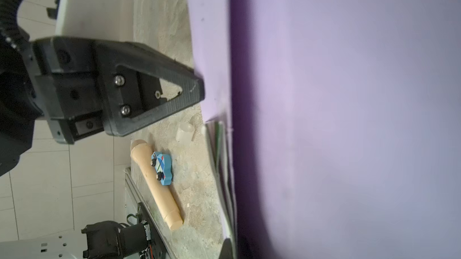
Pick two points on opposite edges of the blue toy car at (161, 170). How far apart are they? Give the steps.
Physical size ≈ 6.2 cm
Edges: (160, 152), (163, 185)
Size in pixels = √((163 − 160)² + (185 − 152)²) = 33 px
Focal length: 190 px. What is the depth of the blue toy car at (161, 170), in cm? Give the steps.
Depth = focal length × physical size / size in pixels = 190 × 6.2 / 33 = 35.7 cm
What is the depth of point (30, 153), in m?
0.551
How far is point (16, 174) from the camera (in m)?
0.544
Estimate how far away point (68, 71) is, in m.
0.122
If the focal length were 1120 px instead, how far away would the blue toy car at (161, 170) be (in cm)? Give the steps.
Depth = focal length × physical size / size in pixels = 1120 × 6.2 / 33 = 210.4 cm
